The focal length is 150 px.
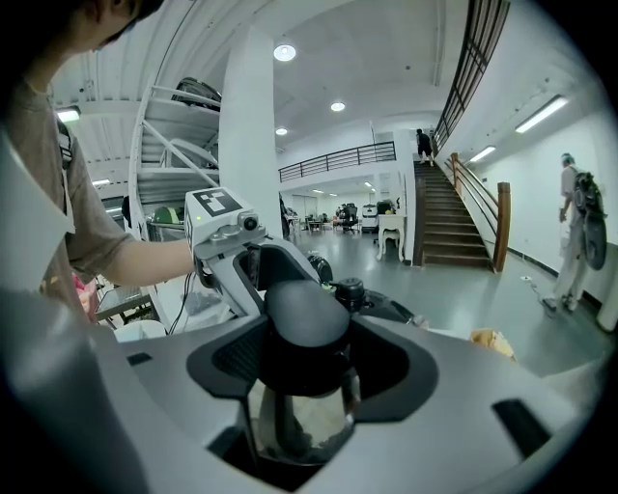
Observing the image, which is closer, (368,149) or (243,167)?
(243,167)

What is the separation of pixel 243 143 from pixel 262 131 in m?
0.149

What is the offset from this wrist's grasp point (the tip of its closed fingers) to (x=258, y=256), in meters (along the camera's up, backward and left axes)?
(0.037, -0.074, 0.058)

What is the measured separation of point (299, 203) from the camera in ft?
24.262

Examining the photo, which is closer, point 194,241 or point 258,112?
point 194,241

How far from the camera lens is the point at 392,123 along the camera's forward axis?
478.1 centimetres

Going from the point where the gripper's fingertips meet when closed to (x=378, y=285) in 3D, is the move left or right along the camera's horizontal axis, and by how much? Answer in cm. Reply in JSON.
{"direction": "right", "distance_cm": 85.2}

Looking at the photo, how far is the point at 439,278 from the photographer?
1482 millimetres

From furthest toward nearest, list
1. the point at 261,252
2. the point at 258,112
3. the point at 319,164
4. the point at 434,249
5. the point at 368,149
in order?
the point at 319,164, the point at 368,149, the point at 434,249, the point at 258,112, the point at 261,252

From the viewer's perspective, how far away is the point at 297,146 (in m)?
6.564

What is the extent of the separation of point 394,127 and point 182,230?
7963 millimetres

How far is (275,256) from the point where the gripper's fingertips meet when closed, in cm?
9.4

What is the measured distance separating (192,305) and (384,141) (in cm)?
794.3

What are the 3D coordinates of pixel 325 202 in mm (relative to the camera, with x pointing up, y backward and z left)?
(2205, -7450, -882)

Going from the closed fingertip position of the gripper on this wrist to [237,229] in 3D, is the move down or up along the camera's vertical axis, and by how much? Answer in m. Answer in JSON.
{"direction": "up", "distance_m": 0.071}

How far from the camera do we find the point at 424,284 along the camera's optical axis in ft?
4.769

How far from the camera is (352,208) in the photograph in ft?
16.928

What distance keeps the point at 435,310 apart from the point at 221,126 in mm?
2140

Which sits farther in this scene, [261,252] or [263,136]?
[263,136]

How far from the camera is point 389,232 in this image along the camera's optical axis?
2.498 meters

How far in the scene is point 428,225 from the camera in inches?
91.82

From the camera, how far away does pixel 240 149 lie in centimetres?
60.6

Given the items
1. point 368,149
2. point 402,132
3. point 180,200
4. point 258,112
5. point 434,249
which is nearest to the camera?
point 258,112

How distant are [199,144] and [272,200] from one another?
3.320ft

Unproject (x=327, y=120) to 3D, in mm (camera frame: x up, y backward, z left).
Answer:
(5397, -5171, -814)

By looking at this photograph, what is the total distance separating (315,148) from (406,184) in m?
5.779

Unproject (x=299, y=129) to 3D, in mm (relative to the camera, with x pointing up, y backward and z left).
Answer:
(5401, -5825, 438)
